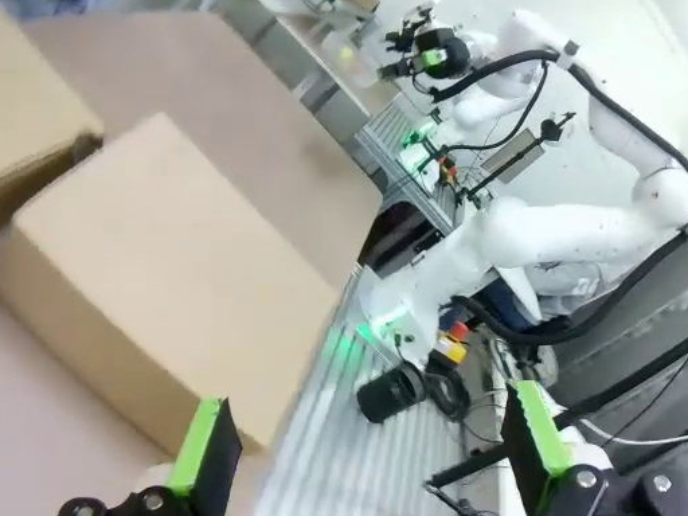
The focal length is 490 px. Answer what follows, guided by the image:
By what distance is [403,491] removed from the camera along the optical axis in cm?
78.3

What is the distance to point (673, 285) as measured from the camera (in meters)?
3.061

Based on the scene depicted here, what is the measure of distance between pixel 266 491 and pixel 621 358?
319.0cm

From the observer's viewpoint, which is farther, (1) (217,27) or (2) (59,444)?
(1) (217,27)

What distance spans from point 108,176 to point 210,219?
0.109m

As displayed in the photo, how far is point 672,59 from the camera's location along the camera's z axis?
2.659m

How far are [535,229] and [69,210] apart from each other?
2.364 feet

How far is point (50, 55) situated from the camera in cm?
48.8

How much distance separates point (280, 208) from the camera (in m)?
0.708

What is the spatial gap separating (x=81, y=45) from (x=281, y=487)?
0.651 meters

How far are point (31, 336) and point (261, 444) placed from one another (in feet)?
0.642

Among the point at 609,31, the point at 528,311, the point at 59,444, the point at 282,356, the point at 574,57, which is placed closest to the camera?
the point at 59,444

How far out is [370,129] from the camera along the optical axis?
1921 millimetres

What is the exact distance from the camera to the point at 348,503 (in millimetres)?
669

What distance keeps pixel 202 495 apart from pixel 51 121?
34.7 centimetres

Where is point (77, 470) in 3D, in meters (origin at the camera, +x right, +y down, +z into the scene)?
(-0.188, 0.147, 0.283)

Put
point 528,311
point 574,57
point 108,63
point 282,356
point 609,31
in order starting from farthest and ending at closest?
point 609,31 → point 528,311 → point 574,57 → point 108,63 → point 282,356

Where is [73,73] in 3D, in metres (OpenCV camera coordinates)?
(-0.333, -0.227, 0.507)

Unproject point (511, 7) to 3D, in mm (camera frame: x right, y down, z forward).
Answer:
(1123, -1716, 2891)

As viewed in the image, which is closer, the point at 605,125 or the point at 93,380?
the point at 93,380

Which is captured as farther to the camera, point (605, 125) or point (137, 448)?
point (605, 125)

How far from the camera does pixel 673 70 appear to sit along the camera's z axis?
8.832 ft

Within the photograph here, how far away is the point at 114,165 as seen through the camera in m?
0.373
